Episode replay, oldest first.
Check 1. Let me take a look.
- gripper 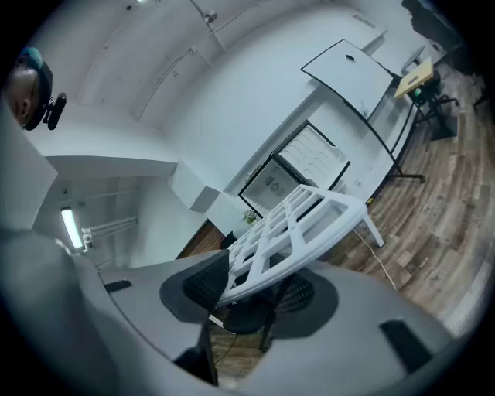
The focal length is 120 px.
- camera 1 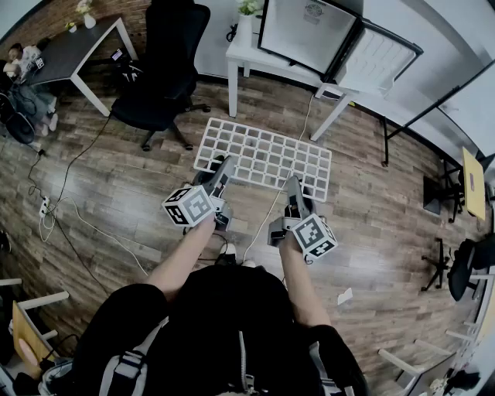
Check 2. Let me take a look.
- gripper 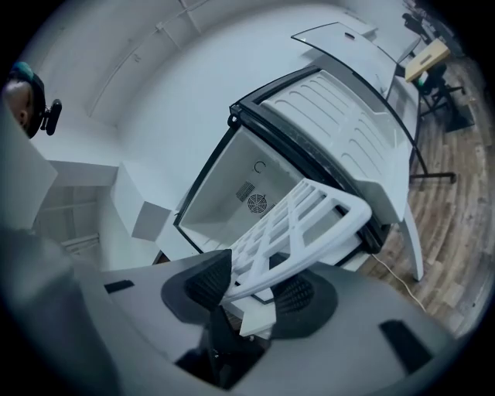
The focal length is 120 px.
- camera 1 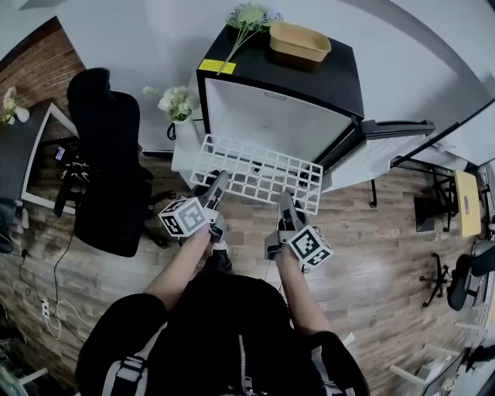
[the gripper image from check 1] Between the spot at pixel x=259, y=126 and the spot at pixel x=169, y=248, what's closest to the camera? The spot at pixel x=259, y=126
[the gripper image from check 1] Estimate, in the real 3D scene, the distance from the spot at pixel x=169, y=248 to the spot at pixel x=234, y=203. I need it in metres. 1.64 m
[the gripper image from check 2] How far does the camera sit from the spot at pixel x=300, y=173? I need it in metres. 0.22 m
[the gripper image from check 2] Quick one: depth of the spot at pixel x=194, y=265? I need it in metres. 0.07 m
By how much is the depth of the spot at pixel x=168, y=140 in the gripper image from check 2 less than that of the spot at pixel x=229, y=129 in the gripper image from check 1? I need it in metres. 0.47 m
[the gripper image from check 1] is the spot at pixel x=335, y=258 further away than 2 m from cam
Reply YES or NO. NO
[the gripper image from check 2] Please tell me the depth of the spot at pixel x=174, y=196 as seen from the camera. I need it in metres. 0.79 m
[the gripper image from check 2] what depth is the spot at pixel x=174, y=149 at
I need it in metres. 0.78 m
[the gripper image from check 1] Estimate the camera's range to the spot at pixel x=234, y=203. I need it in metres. 1.36 m
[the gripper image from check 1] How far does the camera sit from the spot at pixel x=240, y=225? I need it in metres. 1.32 m
